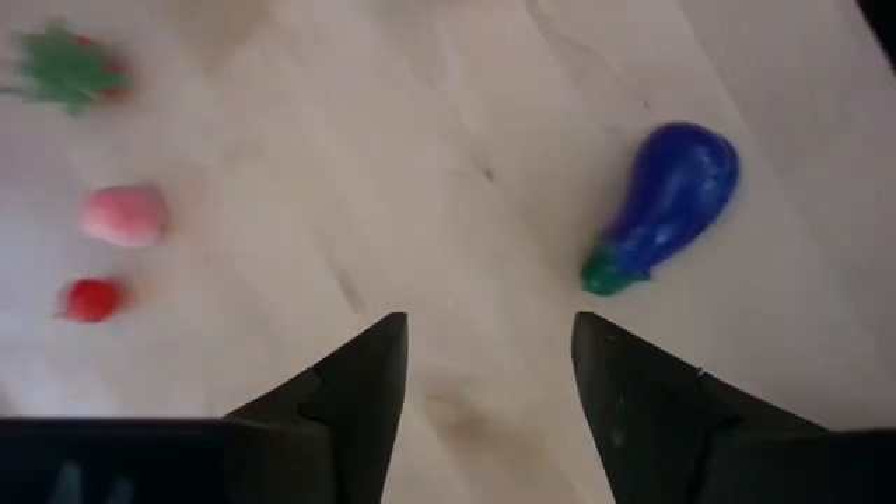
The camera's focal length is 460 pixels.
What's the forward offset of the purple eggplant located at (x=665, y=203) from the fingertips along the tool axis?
about 5.5 centimeters

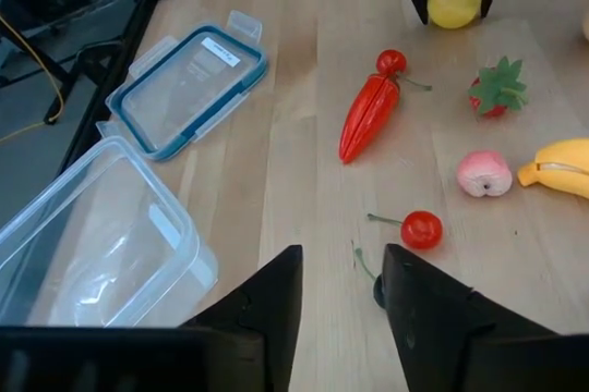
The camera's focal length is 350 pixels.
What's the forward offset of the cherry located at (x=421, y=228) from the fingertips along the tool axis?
about 10.3 centimeters

